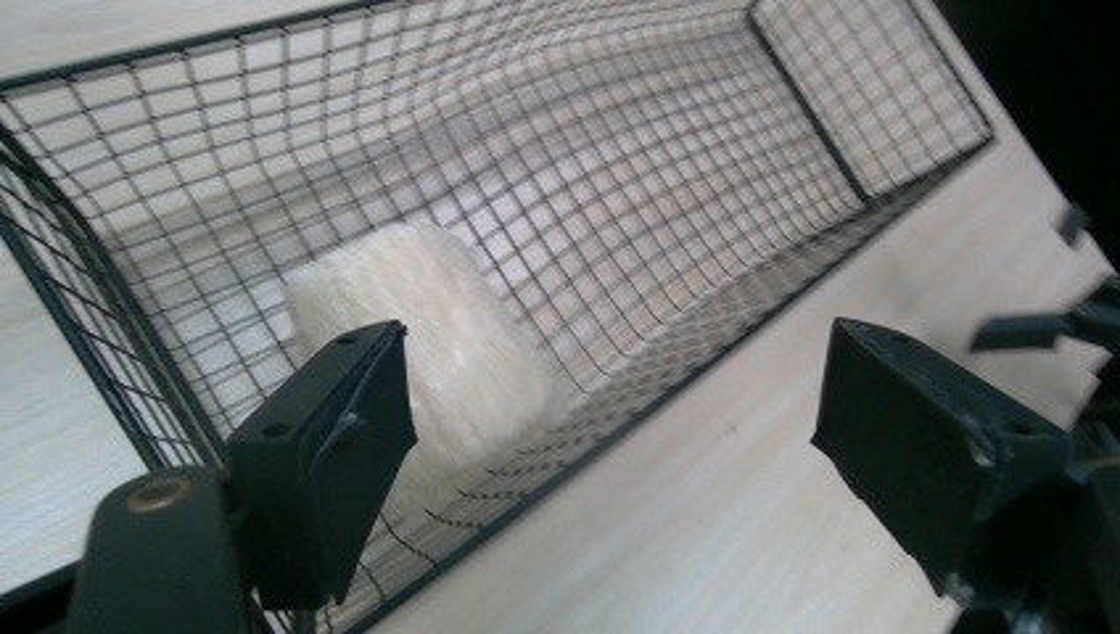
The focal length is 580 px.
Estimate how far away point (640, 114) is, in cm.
30.0
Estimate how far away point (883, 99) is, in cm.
38.9
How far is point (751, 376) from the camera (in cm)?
28.4
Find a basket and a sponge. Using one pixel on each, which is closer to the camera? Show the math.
Basket: pixel (666, 149), depth ≈ 30.1 cm
Sponge: pixel (487, 387), depth ≈ 16.0 cm
Depths: 16.0 < 30.1
Answer: sponge
